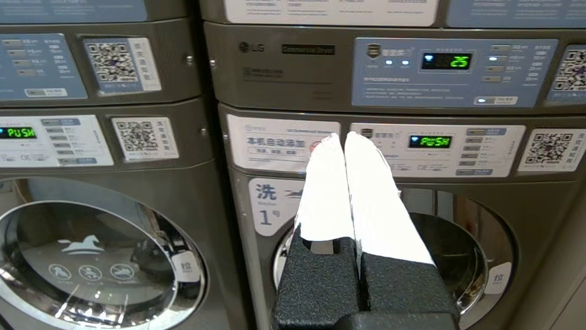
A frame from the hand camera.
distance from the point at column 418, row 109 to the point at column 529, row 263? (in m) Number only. 0.499
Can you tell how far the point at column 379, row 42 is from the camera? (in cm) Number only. 48.2
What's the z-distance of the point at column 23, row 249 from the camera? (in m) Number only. 0.848
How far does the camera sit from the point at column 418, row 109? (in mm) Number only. 534
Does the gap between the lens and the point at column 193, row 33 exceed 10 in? Yes.
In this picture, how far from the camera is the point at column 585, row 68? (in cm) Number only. 48.4
